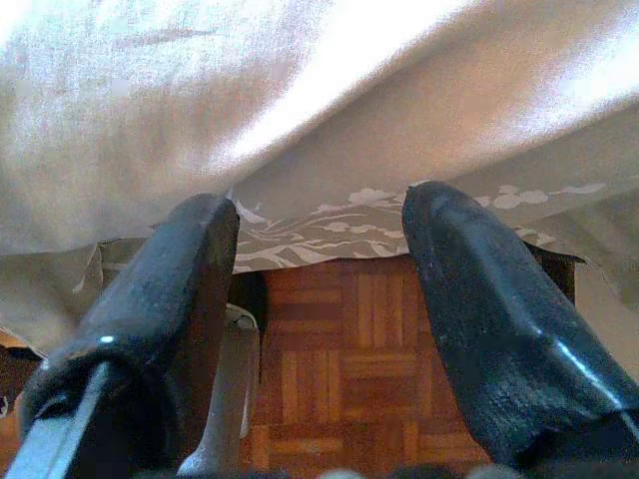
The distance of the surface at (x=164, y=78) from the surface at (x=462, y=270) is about 92 mm.
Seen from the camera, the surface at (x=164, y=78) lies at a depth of 109 mm.
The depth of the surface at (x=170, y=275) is 62 mm.
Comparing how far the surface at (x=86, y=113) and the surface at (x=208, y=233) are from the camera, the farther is the surface at (x=86, y=113).
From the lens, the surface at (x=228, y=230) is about 102 mm away.
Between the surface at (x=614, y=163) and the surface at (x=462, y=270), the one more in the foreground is the surface at (x=462, y=270).
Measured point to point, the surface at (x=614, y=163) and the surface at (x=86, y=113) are 180 mm apart.
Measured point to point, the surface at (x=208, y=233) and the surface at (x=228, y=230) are 26 mm apart.
